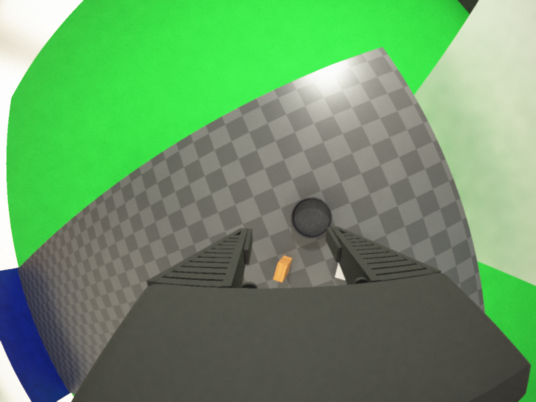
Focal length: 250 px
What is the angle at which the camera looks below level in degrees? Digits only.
76
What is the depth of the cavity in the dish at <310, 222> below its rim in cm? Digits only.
1.7
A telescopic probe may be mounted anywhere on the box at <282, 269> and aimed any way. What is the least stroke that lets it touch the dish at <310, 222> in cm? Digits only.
5.3
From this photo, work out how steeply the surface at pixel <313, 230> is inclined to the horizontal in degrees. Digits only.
1
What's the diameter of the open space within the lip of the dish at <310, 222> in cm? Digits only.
7.6
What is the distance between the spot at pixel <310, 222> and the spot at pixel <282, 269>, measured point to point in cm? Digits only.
11.1
